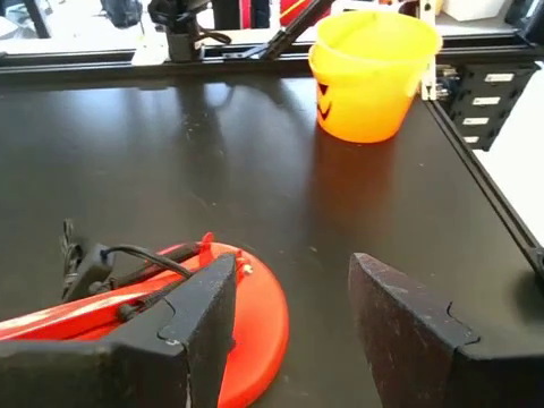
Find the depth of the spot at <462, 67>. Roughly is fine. The camera is separated from the spot at <462, 67> by 25 in.
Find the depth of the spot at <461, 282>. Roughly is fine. The camera is separated from the spot at <461, 282> by 14 in.
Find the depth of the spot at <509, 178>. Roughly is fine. The camera is separated from the spot at <509, 178> by 67 in.
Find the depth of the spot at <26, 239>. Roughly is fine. The camera is separated from the spot at <26, 239> by 14 in.
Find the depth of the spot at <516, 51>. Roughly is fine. The camera is separated from the spot at <516, 51> by 25 in.
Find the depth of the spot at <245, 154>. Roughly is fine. The camera is separated from the spot at <245, 154> by 18 in.
